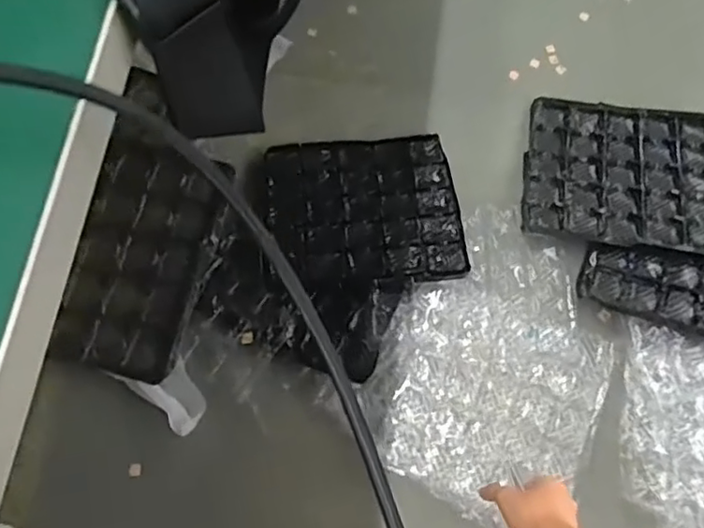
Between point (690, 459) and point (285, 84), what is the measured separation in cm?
79.3

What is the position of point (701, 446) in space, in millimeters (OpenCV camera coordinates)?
(458, 239, 797)

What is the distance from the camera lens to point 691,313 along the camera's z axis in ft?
2.744

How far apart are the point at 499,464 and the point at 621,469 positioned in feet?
0.520

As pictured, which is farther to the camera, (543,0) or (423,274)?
(543,0)

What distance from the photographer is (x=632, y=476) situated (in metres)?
0.795

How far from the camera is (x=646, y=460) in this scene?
798 mm

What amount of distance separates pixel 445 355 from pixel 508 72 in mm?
509

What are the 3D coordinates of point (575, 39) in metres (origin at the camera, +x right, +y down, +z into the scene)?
(0.396, -0.397, 1.084)

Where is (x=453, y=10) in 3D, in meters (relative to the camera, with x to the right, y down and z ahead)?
(0.180, -0.449, 1.093)

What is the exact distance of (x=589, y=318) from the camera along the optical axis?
857mm

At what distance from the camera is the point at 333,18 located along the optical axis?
3.608ft

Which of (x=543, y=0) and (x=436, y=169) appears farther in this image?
(x=543, y=0)

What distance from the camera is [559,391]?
0.833 m

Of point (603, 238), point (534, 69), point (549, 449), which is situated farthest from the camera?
point (534, 69)

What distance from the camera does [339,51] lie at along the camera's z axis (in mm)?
1089

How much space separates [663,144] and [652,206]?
0.413 ft

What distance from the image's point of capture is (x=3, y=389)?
166mm

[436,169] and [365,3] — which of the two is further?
[365,3]

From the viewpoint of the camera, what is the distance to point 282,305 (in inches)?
34.98

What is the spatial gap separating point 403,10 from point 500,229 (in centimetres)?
45.8

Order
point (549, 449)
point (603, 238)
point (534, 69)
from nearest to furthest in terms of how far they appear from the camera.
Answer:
point (549, 449), point (603, 238), point (534, 69)

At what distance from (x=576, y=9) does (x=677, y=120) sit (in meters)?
0.279
